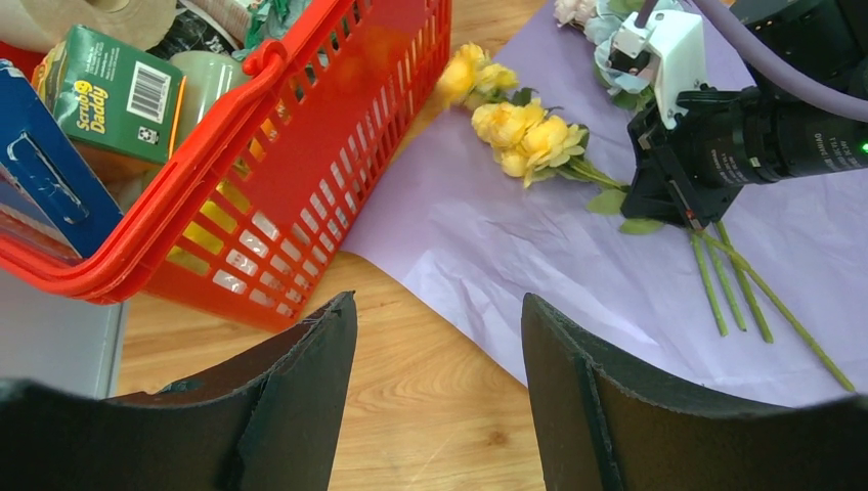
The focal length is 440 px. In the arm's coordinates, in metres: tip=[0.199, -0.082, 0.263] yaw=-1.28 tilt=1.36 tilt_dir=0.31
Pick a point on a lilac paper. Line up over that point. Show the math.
Lilac paper: pixel (480, 240)
Spot straight below the gripper: (473, 404)
Offset right in the image ≈ 0.012 m
Offset up in the image ≈ 0.144 m
Image right, in the arm's axes = (cos(yaw), sin(yaw)) = (cos(-1.28), sin(-1.28)) = (0.287, -0.958)
Image up, in the arm's axes = (-sin(yaw), cos(yaw)) = (0.958, 0.287)
Move = offset right · image right + offset up · image up = 0.012 · (0.287, -0.958) + 0.144 · (0.958, 0.287) = (0.141, 0.030) m
Target = tip + move = (0.199, -0.082) + (0.141, 0.030) = (0.340, -0.052) m
Distance to move = √(0.141² + 0.030²) = 0.144 m
Lined up to begin with (within 0.02 m)? 0.144 ≥ 0.02, so no
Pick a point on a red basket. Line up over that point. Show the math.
Red basket: pixel (224, 240)
Spot straight below the gripper: (473, 404)
Offset right in the image ≈ -0.141 m
Offset up in the image ≈ 0.073 m
Image right, in the arm's axes = (cos(yaw), sin(yaw)) = (cos(-1.28), sin(-1.28)) = (0.287, -0.958)
Image up, in the arm's axes = (-sin(yaw), cos(yaw)) = (0.958, 0.287)
Move = offset right · image right + offset up · image up = -0.141 · (0.287, -0.958) + 0.073 · (0.958, 0.287) = (0.029, 0.156) m
Target = tip + move = (0.199, -0.082) + (0.029, 0.156) = (0.228, 0.074) m
Distance to move = √(0.029² + 0.156²) = 0.159 m
Lined up to begin with (within 0.02 m)? 0.159 ≥ 0.02, so no
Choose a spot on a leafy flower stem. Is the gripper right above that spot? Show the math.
Leafy flower stem: pixel (712, 240)
Spot straight below the gripper: (473, 404)
Offset right in the image ≈ 0.227 m
Offset up in the image ≈ 0.142 m
Image right, in the arm's axes = (cos(yaw), sin(yaw)) = (cos(-1.28), sin(-1.28)) = (0.287, -0.958)
Image up, in the arm's axes = (-sin(yaw), cos(yaw)) = (0.958, 0.287)
Move = offset right · image right + offset up · image up = 0.227 · (0.287, -0.958) + 0.142 · (0.958, 0.287) = (0.201, -0.177) m
Target = tip + move = (0.199, -0.082) + (0.201, -0.177) = (0.400, -0.259) m
Distance to move = √(0.201² + (-0.177)²) = 0.268 m
Lined up (within 0.02 m)? 0.268 ≥ 0.02, so no
